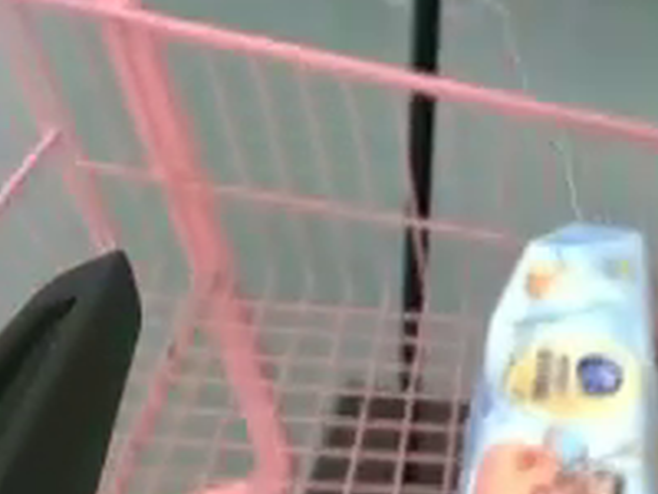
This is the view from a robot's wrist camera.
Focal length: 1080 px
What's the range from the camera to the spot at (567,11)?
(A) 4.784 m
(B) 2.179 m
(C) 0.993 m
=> B
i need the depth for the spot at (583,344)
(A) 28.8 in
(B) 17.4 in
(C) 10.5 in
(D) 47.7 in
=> B
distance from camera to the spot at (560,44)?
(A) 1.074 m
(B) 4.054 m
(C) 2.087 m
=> C
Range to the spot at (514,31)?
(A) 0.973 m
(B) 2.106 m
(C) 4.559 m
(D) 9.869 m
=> B
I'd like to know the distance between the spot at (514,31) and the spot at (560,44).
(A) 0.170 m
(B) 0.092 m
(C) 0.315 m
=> B
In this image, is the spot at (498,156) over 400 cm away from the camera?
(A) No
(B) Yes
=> A
